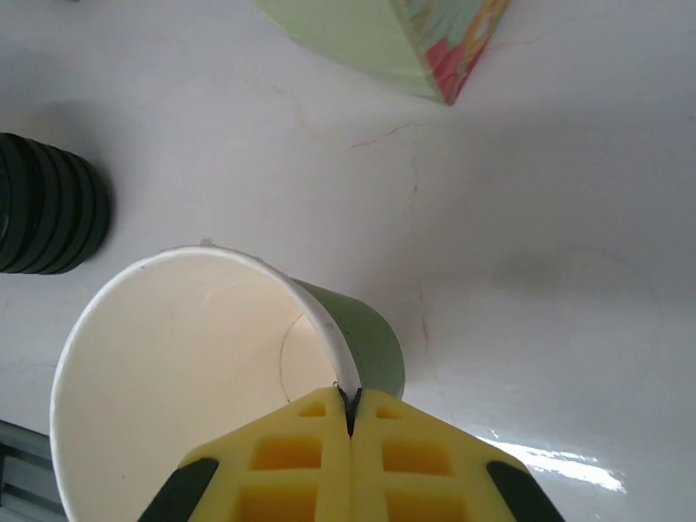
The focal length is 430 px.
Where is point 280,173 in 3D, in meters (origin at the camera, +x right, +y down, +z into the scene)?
(-0.040, -0.053, 0.257)

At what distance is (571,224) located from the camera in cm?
19.7

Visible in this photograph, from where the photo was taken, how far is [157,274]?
0.115 metres

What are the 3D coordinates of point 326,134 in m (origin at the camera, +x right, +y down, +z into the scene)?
(-0.011, -0.073, 0.246)

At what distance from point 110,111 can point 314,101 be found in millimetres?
169

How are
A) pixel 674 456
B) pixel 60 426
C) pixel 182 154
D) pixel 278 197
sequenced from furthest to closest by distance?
1. pixel 182 154
2. pixel 278 197
3. pixel 674 456
4. pixel 60 426

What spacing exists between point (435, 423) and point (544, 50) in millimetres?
199

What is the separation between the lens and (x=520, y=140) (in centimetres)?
20.7

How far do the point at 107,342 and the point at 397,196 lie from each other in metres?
0.156

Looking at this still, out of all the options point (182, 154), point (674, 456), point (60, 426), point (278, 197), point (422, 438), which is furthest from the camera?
point (182, 154)

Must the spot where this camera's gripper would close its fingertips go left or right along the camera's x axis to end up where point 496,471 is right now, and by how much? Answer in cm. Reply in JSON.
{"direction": "right", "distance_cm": 2.1}

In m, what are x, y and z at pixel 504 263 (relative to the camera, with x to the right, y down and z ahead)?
(0.077, 0.001, 0.208)

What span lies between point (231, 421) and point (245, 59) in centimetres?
21.9

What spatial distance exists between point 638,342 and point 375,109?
17.1 cm

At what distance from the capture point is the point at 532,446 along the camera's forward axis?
0.200m

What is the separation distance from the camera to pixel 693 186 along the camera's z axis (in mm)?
180

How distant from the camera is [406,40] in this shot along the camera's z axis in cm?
16.2

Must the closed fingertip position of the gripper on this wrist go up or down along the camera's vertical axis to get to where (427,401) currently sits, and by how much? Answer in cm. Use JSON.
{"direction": "down", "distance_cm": 3.9}

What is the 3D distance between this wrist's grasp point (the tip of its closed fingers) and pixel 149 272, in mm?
64

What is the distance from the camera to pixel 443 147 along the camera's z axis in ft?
0.724

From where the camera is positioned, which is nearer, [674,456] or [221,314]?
[221,314]

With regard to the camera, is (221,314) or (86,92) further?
(86,92)

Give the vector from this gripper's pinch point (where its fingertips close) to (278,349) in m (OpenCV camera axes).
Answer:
(-0.031, 0.005, 0.092)

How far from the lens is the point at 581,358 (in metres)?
0.194

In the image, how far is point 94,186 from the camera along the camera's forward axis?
0.953 ft

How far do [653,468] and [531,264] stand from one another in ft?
0.328

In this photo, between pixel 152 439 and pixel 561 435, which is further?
pixel 561 435
